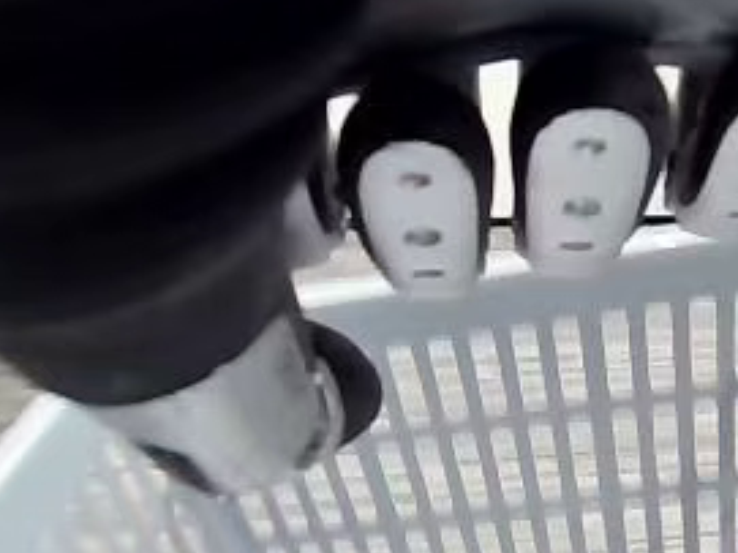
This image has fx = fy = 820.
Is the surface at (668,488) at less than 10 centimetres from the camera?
No
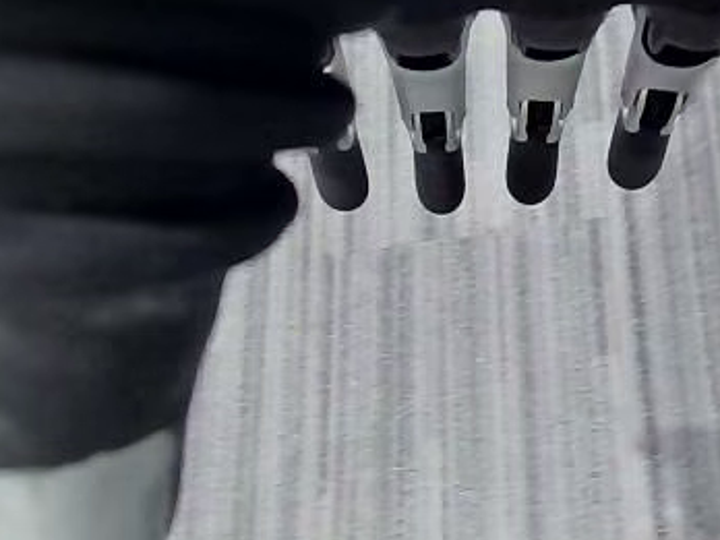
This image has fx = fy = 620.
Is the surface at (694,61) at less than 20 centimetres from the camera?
Yes
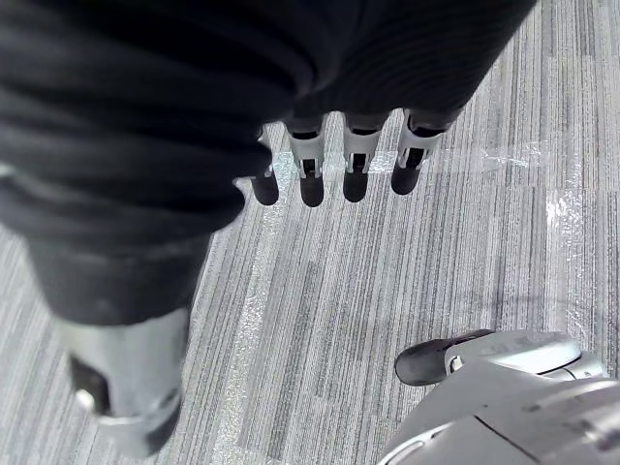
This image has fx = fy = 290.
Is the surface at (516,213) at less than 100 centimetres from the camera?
Yes
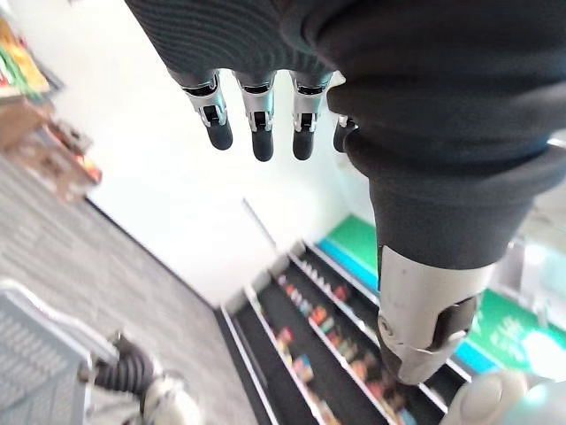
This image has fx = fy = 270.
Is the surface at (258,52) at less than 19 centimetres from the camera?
Yes
